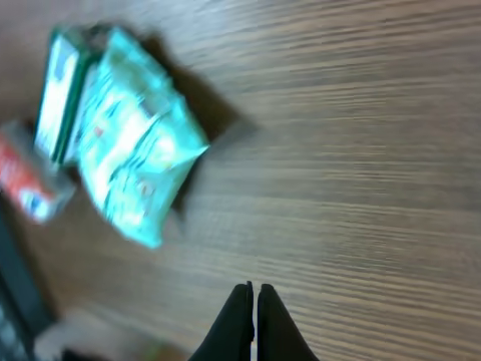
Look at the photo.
Is the fingertip distance to the teal packet seen at column 132, row 164 shorter than 20 centimetres? (Y/N)
Y
